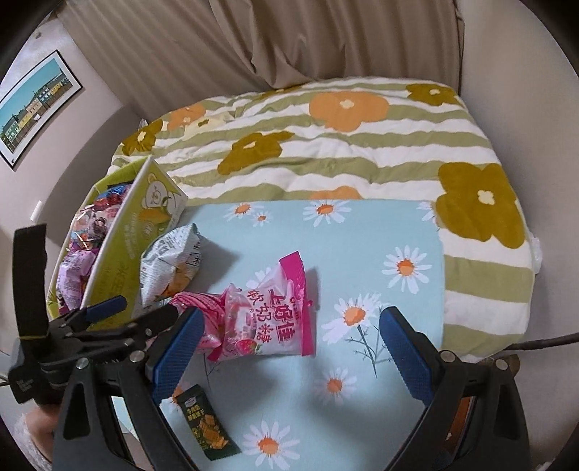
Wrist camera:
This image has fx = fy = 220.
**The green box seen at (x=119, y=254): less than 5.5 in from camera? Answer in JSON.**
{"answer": false}

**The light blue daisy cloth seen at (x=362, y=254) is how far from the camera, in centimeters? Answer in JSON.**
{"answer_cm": 23.3}

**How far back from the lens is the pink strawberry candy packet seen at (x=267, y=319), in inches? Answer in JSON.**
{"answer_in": 7.6}

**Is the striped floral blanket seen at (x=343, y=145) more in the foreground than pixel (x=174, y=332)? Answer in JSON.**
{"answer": false}

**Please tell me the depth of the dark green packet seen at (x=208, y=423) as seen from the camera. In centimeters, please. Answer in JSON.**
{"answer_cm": 17.8}

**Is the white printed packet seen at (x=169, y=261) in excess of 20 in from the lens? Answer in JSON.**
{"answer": false}

